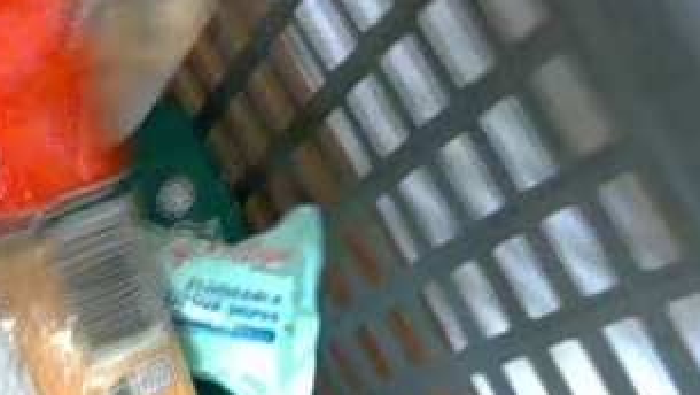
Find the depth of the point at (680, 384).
8.0 in
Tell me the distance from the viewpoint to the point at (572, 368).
9.0 in
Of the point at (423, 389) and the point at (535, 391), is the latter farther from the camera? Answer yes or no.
no
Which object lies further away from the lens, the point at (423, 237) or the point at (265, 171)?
the point at (265, 171)
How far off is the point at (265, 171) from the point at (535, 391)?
5.6 in
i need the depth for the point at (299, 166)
11.9 in
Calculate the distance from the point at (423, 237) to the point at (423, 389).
2.6 in
